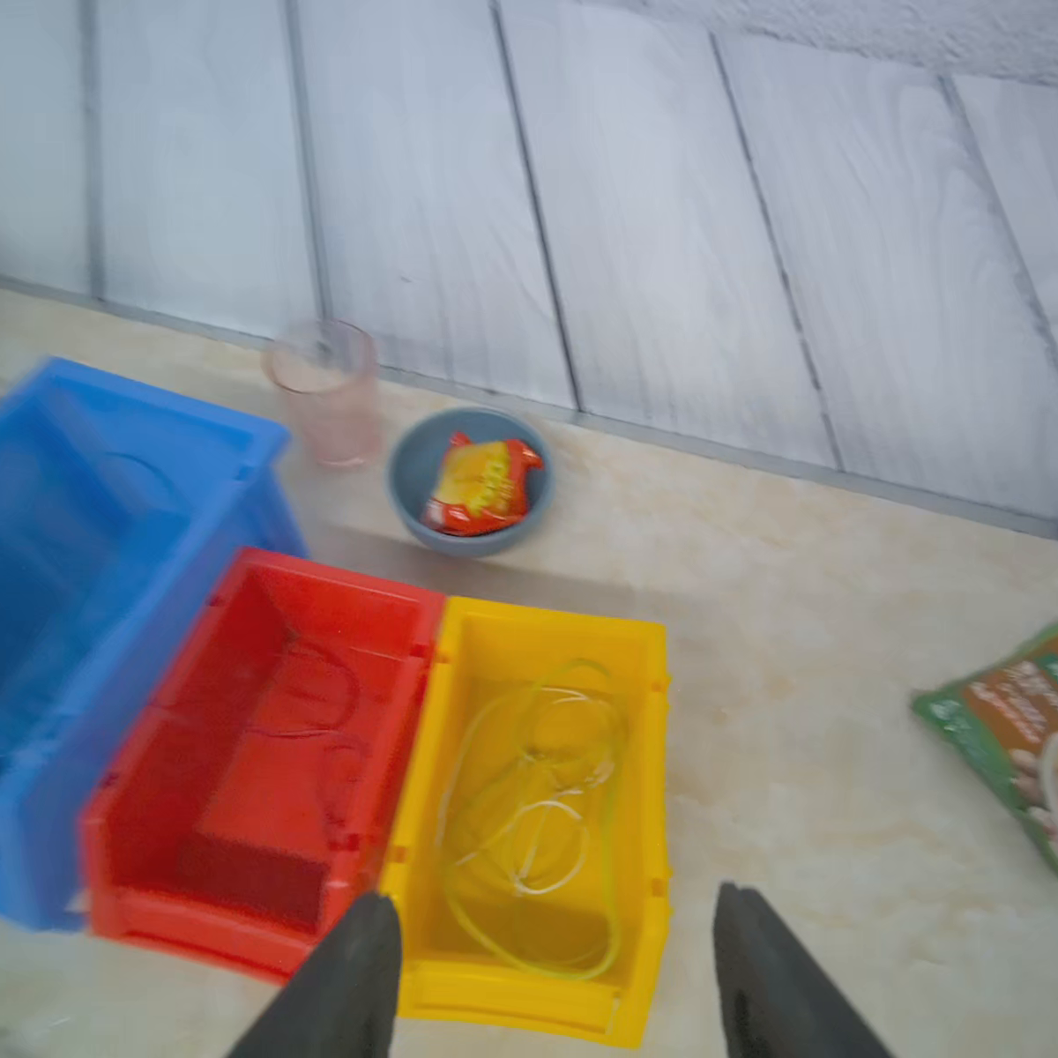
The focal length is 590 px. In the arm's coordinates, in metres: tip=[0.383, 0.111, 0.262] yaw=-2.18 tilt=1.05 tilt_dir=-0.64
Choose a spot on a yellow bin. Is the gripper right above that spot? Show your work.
Yellow bin: at (645, 762)
Where the gripper would land: (532, 961)
Gap right in the picture ~ 0.050 m
Gap up in the picture ~ 0.072 m
Picture right, in the arm's axes = (cos(yaw), sin(yaw)) = (cos(-2.18), sin(-2.18)) = (-0.572, -0.820)
Picture up, in the arm's axes = (-sin(yaw), cos(yaw)) = (0.820, -0.572)
Move = gap right * picture right + gap up * picture up = 0.050 * (-0.572, -0.820) + 0.072 * (0.820, -0.572) = (0.030, -0.082) m
Target = tip + move = (0.383, 0.111) + (0.030, -0.082) = (0.413, 0.029) m
Length of the move = sqrt(0.030**2 + (-0.082)**2) = 0.087 m
Lined up (within 0.02 m)? 0.087 >= 0.02, so no
